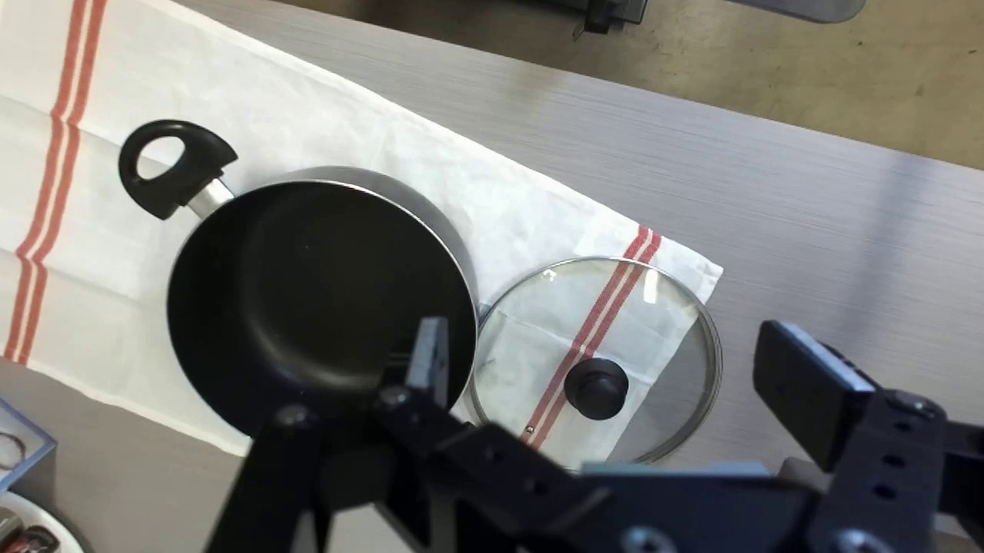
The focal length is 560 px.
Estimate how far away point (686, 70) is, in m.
1.281
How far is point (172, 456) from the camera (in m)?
0.636
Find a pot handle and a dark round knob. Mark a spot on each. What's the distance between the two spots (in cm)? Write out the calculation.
Pot handle: pixel (189, 187), depth ~ 42.6 cm
Dark round knob: pixel (596, 382), depth ~ 52.0 cm
Difference in the image plane ~ 36.5 cm
Depth difference = 52.0 - 42.6 = 9.4 cm
Distance = sqrt(difference in the image plane**2 + depth difference**2) = sqrt(36.5**2 + 9.4**2) = 37.7 cm
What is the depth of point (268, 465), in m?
0.096
